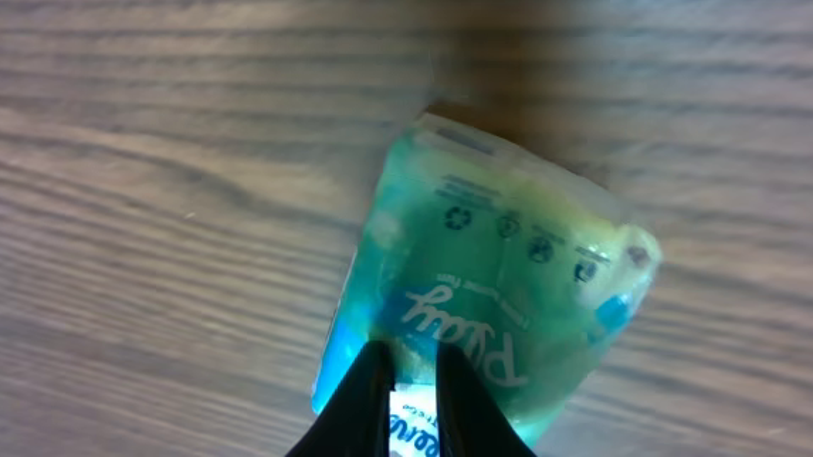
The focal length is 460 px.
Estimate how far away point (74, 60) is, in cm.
11.6
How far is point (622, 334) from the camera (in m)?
0.113
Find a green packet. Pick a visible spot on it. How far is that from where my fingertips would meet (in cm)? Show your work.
Where the fingertips would meet: pixel (423, 369), depth ≈ 9.5 cm
Green packet: pixel (491, 287), depth ≈ 8.7 cm
Forward = object depth - fingertip depth = 8.7 - 9.5 = -0.8 cm
Right of the fingertips ≈ 1.3 cm
Down from the fingertips ≈ -1.8 cm
Straight-line distance = √(forward² + right² + down²) = √((-0.8)² + 1.3² + (-1.8)²) = 2.4 cm
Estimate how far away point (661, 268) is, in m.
0.106
